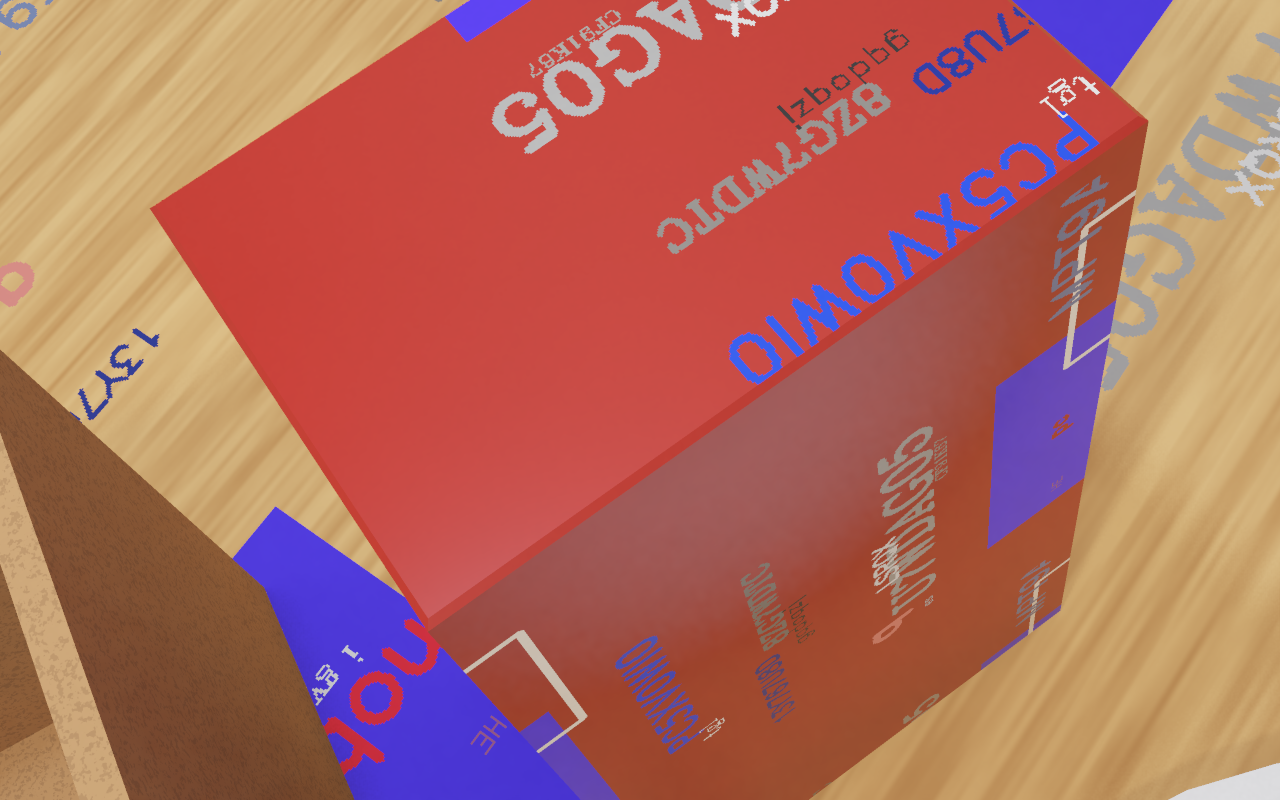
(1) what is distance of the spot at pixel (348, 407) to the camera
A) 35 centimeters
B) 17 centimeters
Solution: B
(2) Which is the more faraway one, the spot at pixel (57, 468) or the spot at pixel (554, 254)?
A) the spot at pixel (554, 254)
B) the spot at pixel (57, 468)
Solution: B
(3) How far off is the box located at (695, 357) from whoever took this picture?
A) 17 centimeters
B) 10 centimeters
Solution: A
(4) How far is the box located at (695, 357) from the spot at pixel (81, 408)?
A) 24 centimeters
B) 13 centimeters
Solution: A
